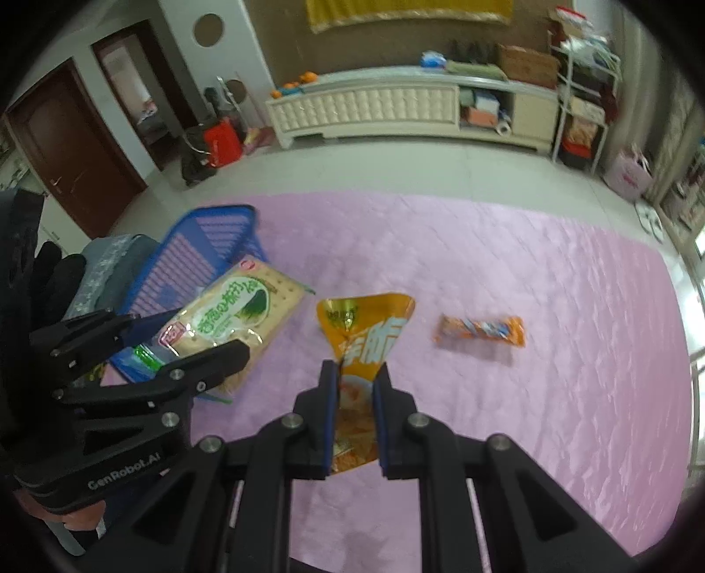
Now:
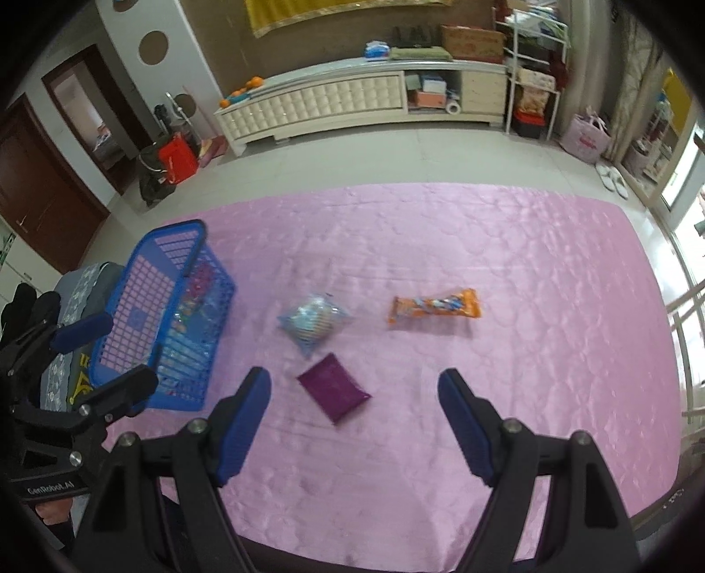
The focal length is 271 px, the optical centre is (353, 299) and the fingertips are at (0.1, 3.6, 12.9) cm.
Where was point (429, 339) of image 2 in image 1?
[471, 362]
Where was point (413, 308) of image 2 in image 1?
[460, 329]
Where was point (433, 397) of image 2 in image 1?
[467, 421]
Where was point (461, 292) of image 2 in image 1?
[509, 319]
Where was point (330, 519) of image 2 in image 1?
[342, 530]
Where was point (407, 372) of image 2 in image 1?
[445, 393]
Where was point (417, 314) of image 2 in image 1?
[464, 335]
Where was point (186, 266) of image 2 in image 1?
[229, 251]
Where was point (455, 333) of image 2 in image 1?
[497, 359]
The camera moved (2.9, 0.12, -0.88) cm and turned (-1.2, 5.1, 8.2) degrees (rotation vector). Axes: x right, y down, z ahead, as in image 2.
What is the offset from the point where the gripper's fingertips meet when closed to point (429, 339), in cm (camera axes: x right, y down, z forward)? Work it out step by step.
Same point in image 1: (471, 362)
Lens distortion: too large to triangulate
Depth by eye ≈ 30.8 cm
Right of the camera ≈ 8.9 cm
Down from the camera ≈ 4.8 cm
Offset = (right, down, depth) - fingertips = (8.9, 4.8, 30.8) - (0.1, 3.6, 12.9) = (8.8, 1.2, 17.9) cm
Between the fingers? no
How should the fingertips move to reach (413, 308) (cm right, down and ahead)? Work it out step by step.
Same point in image 1: (460, 329)
Lens distortion: too large to triangulate
Depth by eye ≈ 30.6 cm
Right of the camera = (x - centre x) · depth / focal length = (413 - 353) · 30.6 / 271 = 6.8 cm
Down from the camera = (y - centre y) · depth / focal length = (308 - 299) · 30.6 / 271 = 1.0 cm
Offset = (right, down, depth) - fingertips = (6.8, 1.0, 30.6) - (0.1, 3.6, 12.9) = (6.7, -2.6, 17.7) cm
Between the fingers? no
